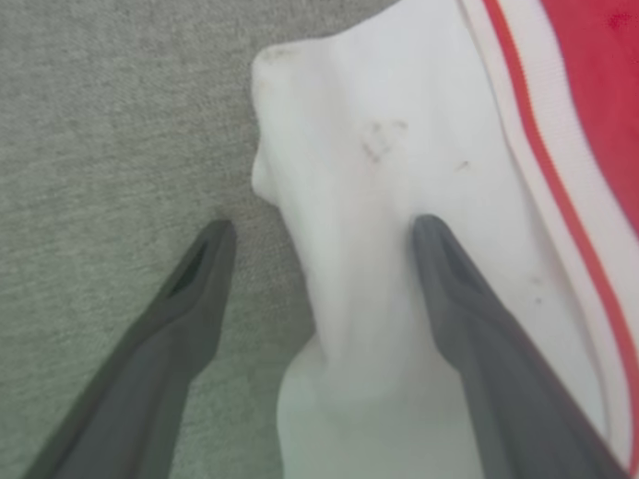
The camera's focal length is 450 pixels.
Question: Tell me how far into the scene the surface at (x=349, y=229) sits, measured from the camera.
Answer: about 0.106 m

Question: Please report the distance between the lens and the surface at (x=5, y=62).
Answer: about 0.106 m

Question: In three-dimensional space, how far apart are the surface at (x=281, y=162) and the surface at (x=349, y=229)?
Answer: about 0.022 m

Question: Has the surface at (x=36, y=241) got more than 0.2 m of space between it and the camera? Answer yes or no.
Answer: no

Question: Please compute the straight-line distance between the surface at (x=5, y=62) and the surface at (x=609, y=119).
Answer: about 0.156 m

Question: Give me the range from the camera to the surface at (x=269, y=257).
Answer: about 0.112 m

